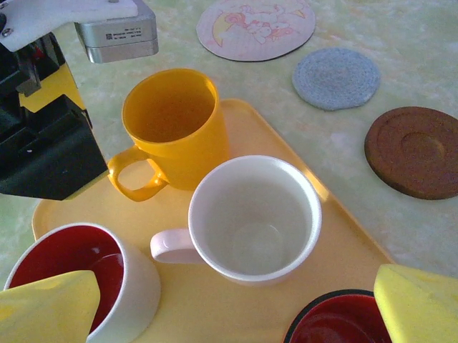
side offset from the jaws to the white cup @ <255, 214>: 2.0 cm right
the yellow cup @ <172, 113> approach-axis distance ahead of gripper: 21.5 cm
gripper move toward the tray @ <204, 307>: 2.5 cm left / 13.6 cm down / 10.0 cm forward
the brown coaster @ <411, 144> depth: 29.1 cm
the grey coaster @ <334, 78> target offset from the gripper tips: 12.8 cm right / 3.2 cm up / 29.7 cm forward
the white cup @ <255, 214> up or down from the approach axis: down
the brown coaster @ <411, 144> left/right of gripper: right
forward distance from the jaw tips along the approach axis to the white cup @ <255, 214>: 14.2 cm
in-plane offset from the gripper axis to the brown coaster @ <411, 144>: 18.8 cm right / 2.4 cm down
